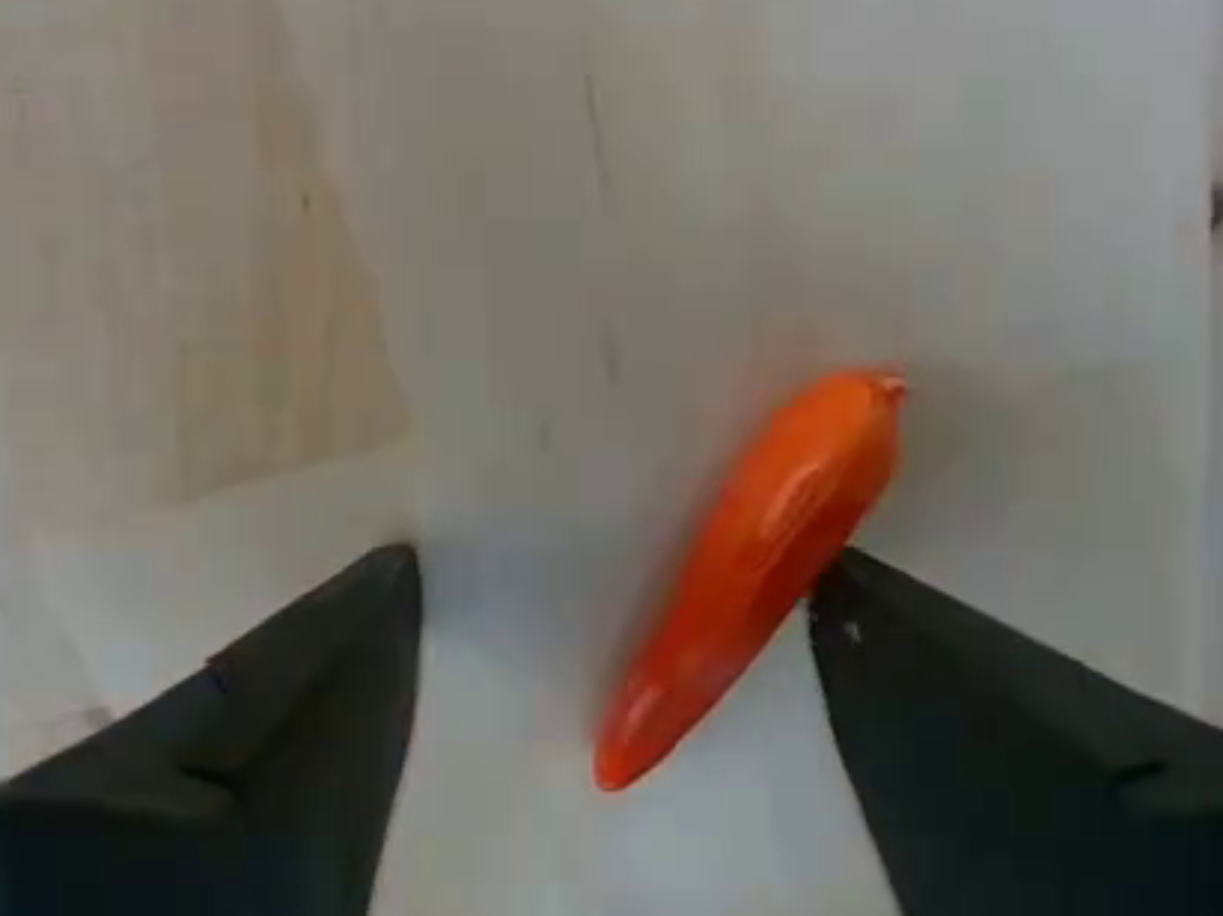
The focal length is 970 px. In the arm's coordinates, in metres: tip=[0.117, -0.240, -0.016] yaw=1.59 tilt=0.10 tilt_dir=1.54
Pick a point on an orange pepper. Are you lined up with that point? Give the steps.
Orange pepper: at (751, 569)
Going straight down, the gripper lands at: (628, 596)
Offset right in the picture ≈ 0.010 m
Offset up in the picture ≈ 0.008 m
Picture right, in the arm's axes = (cos(yaw), sin(yaw)) = (cos(1.59), sin(1.59)) = (-0.019, 1.000)
Picture up, in the arm's axes = (-sin(yaw), cos(yaw)) = (-1.000, -0.019)
Move = offset right × picture right + offset up × picture up = 0.010 × (-0.019, 1.000) + 0.008 × (-1.000, -0.019) = (-0.008, 0.010) m
Goal = tip + move = (0.117, -0.240) + (-0.008, 0.010) = (0.109, -0.230) m
Length of the move = √((-0.008)² + 0.010²) = 0.013 m
Lined up (within 0.02 m)? 0.013 < 0.02, so yes
